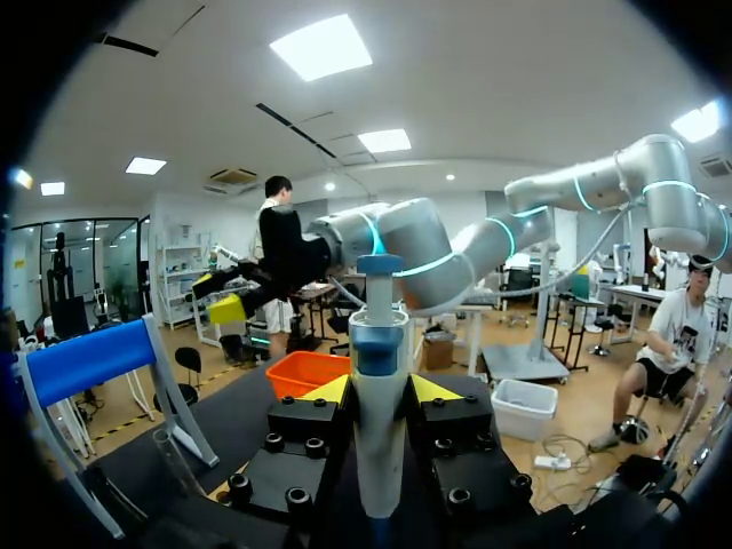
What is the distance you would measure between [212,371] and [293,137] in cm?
286.5

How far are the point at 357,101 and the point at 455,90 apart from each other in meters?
0.95

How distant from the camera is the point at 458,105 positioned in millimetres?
1884

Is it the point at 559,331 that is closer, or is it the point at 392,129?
the point at 392,129

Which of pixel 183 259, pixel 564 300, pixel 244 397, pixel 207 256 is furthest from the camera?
pixel 207 256

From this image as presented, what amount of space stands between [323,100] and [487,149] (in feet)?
7.84

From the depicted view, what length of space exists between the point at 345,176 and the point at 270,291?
4234 mm

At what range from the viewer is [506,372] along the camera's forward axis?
71.14 inches

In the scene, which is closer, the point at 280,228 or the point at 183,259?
the point at 280,228

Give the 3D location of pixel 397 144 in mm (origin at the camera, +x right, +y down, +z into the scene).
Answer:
(268, -1880, 2845)

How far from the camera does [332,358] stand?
1.967 ft

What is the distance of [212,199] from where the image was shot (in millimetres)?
4152

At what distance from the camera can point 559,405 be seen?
4.346 feet

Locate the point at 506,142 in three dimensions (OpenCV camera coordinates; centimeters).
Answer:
(173.8, -193.7, 252.5)

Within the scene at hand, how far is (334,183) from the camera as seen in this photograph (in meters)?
4.39

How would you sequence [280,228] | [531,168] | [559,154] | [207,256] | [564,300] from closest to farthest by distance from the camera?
1. [280,228]
2. [564,300]
3. [559,154]
4. [531,168]
5. [207,256]

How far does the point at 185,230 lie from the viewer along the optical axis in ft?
11.37

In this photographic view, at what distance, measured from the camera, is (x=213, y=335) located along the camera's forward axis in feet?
9.77

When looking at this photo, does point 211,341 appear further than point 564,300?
Yes

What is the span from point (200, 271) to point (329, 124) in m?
3.65

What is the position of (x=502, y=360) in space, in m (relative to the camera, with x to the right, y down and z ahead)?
(1.205, 0.724, 2.040)

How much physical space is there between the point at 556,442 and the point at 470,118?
10.101ft

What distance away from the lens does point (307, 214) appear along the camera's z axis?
5850 mm
